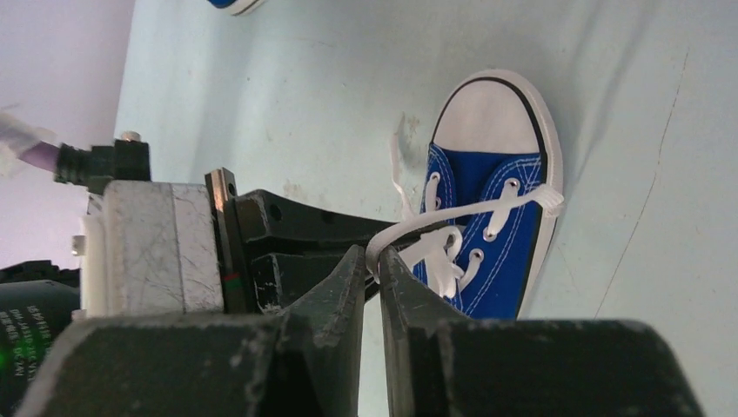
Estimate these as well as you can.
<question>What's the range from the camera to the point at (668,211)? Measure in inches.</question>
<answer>~8.6 inches</answer>
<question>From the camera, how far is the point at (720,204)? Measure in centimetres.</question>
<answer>~20.7 centimetres</answer>
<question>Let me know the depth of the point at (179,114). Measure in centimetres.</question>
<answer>~48.6 centimetres</answer>
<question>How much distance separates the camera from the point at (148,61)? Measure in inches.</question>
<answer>~20.6 inches</answer>
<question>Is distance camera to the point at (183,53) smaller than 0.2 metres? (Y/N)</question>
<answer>N</answer>
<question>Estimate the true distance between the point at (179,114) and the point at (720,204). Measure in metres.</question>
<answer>~0.539 metres</answer>
